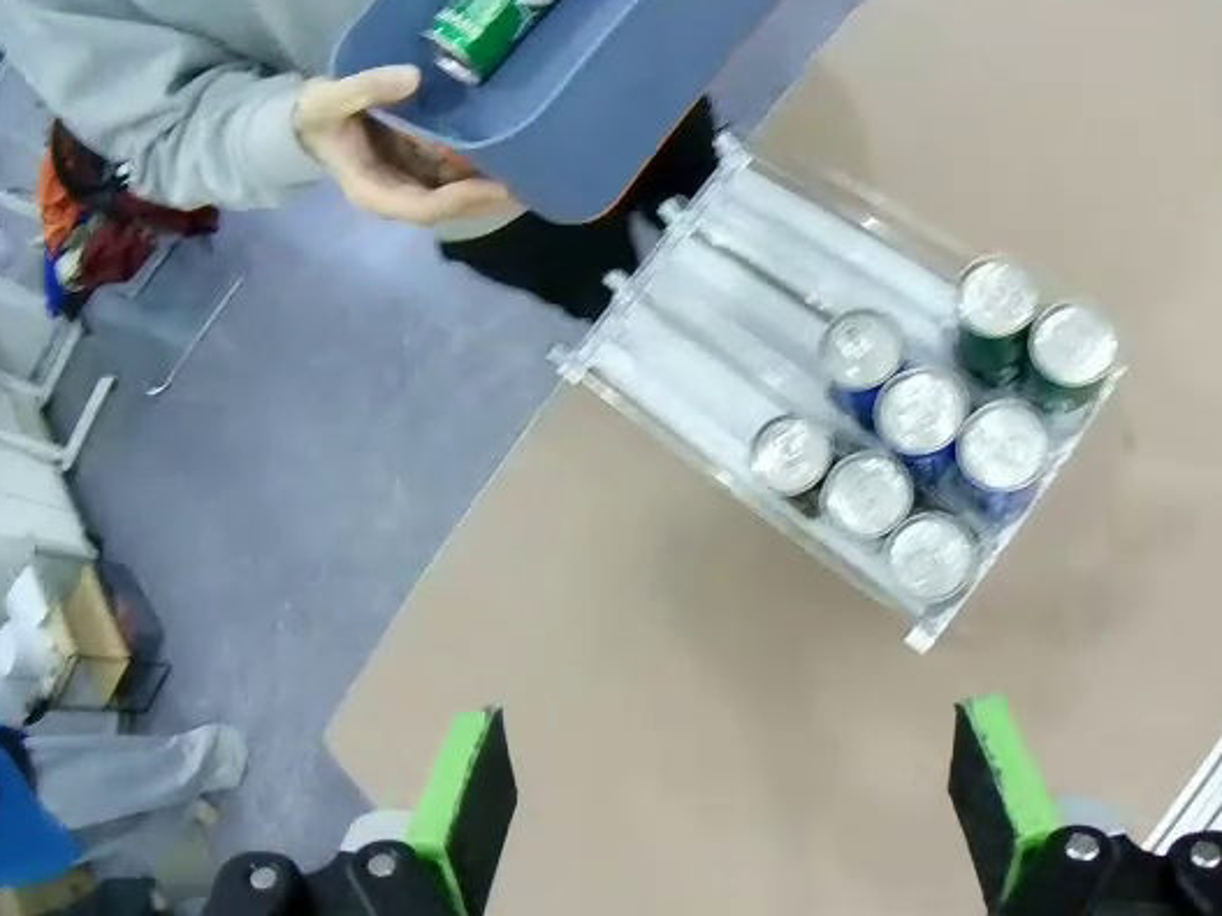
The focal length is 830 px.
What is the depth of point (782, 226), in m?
0.672
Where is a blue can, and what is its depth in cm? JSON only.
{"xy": [924, 404], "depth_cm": 47.2}
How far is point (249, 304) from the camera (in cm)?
208.4
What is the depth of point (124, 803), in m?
1.378
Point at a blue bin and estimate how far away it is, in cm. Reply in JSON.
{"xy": [594, 91], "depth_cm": 36.4}
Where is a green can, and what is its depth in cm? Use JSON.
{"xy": [476, 33], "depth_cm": 43.0}
